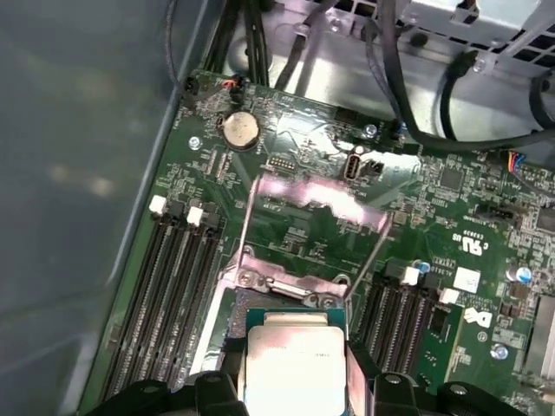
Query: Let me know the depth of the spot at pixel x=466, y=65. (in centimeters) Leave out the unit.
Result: 20.8
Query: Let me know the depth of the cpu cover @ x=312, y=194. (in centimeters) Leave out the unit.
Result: 19.5
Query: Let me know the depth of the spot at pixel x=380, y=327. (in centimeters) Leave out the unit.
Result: 18.6
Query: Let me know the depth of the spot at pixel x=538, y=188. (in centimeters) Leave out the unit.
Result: 19.5
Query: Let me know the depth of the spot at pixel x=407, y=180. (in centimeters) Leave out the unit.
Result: 19.6
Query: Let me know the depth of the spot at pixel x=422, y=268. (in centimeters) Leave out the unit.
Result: 18.5
